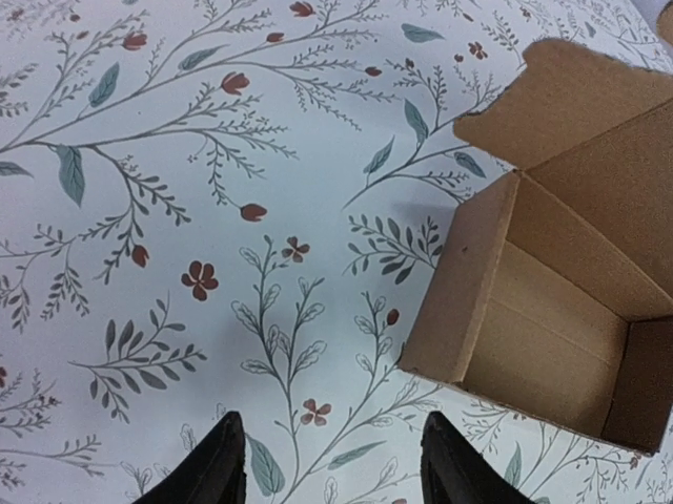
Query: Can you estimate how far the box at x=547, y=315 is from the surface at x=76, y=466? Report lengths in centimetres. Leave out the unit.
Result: 26.8
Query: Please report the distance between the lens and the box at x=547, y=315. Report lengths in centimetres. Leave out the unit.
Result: 18.4
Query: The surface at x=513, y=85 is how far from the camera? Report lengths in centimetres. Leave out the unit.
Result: 8.4
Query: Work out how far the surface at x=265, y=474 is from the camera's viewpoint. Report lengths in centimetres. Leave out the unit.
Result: 14.0
